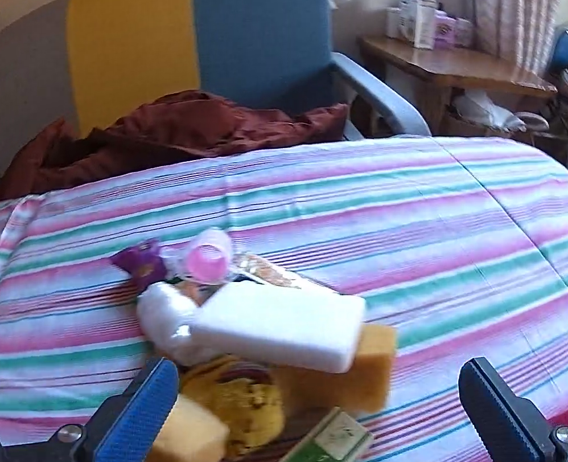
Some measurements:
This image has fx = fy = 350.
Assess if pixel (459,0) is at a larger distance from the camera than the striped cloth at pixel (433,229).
Yep.
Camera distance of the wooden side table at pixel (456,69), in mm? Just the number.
822
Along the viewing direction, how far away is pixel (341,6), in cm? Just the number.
108.4
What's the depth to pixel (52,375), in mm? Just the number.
239
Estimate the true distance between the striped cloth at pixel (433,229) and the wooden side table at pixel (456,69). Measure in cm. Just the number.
72.3
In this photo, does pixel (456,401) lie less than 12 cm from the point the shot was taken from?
Nope.
